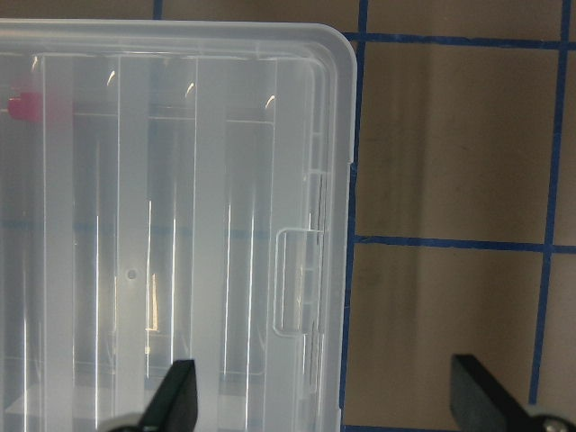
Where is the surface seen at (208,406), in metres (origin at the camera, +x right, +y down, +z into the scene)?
(-0.095, 0.222, 0.488)

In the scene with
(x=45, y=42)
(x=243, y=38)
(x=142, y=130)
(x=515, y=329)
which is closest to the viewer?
(x=243, y=38)

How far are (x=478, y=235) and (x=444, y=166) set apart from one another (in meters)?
0.09

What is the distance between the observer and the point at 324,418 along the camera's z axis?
0.35m

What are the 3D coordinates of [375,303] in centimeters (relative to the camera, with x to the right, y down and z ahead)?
(10.3, 10.5, 50.3)

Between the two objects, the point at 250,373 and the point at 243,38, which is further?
the point at 250,373

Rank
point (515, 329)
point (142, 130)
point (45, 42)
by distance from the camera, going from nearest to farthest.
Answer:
point (45, 42) < point (142, 130) < point (515, 329)

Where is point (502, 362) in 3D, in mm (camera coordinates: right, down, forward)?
(257, 177, 504)

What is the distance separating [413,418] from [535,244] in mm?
256

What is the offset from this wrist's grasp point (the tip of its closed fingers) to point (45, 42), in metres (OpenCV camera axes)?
(-0.206, -0.195, 0.171)

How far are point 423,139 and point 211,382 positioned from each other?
37.7cm

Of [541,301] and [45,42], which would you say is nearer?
[45,42]

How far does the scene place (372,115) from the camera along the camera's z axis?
48.8cm

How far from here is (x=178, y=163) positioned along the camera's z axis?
47.4cm

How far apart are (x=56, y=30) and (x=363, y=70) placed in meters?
0.31

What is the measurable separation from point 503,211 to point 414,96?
170 mm

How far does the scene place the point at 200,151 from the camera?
0.47m

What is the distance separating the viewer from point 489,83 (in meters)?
0.48

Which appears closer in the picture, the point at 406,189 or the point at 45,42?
the point at 45,42

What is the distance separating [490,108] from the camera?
0.48 m

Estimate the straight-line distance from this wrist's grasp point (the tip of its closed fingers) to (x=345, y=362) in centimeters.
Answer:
37.2

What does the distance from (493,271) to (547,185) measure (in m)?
0.12

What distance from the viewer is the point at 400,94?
486mm

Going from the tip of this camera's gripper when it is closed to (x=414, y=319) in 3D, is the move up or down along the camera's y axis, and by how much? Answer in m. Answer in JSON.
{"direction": "down", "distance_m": 0.066}

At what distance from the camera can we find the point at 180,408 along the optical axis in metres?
0.12

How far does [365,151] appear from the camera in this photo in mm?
491

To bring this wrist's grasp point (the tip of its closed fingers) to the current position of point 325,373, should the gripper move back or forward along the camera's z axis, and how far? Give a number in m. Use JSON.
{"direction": "forward", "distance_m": 0.186}
